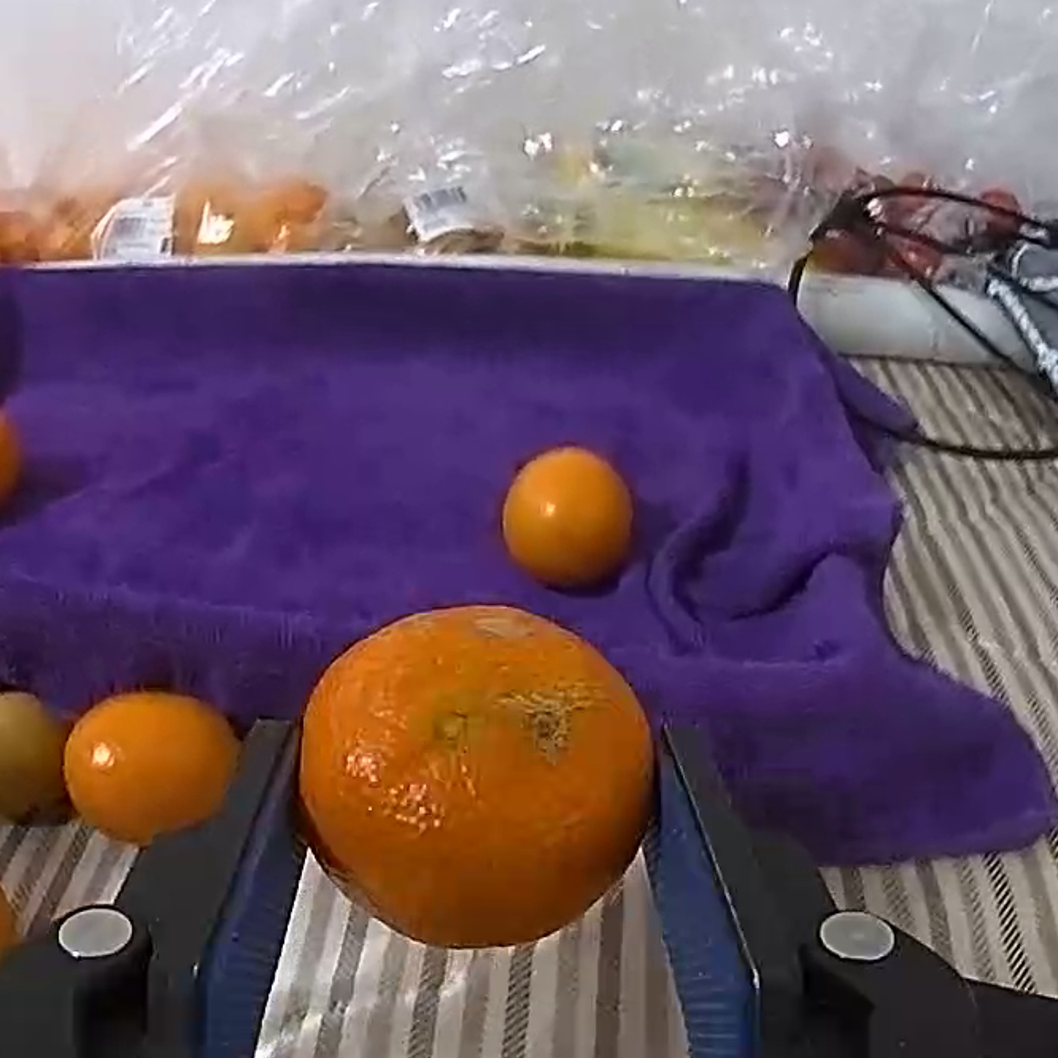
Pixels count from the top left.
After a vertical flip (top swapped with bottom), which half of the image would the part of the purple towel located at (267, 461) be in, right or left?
Left.
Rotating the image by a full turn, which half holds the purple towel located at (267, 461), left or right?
Left.
